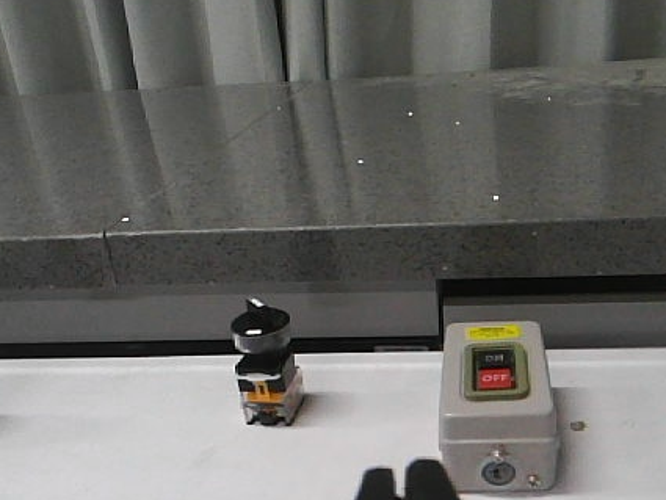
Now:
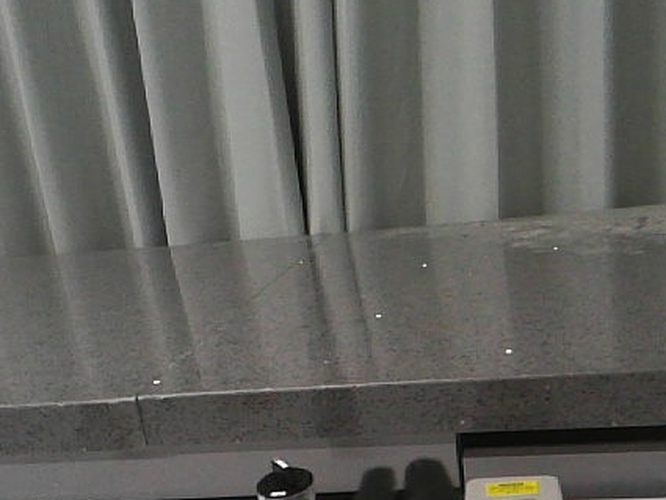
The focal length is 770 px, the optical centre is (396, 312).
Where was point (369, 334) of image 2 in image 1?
[349, 179]
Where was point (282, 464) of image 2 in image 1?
[258, 303]
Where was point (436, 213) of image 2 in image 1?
[424, 63]
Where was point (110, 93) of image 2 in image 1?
out of view
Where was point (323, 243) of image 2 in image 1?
[303, 90]
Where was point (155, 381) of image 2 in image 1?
[124, 219]
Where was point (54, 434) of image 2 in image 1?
[18, 271]
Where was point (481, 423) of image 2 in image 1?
[464, 270]
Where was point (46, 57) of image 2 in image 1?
out of view
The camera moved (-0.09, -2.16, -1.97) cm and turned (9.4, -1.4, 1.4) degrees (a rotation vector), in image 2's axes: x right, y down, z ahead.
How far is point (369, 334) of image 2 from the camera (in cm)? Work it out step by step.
Match in image 1: (349, 179)
Lens distortion: small
Without the rotation = (349, 179) rotated by (-9.4, 1.4, -1.4) degrees = (367, 308)
Parallax in y = 308 - 334 = -26 px
Pixels from centre = 308 - 312 = -4 px
Depth = (focal length × move down - pixels from centre × move ahead) / parallax = (770 × (-2.16) - (-4) × (-1.97)) / (-26) = (-1663.2 - 7.88) / (-26) = -1671.08 / (-26) = 64.3 cm
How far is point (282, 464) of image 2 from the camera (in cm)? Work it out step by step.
Match in image 1: (258, 303)
Lens distortion: small
Without the rotation = (258, 303) rotated by (-9.4, 1.4, -1.4) degrees = (277, 433)
Parallax in y = 433 - 464 = -31 px
Pixels from centre = 433 - 312 = 121 px
Depth = (focal length × move down - pixels from centre × move ahead) / parallax = (770 × (-2.16) - 121 × (-1.97)) / (-31) = (-1663.2 - (-238.37)) / (-31) = -1424.83 / (-31) = 46.0 cm
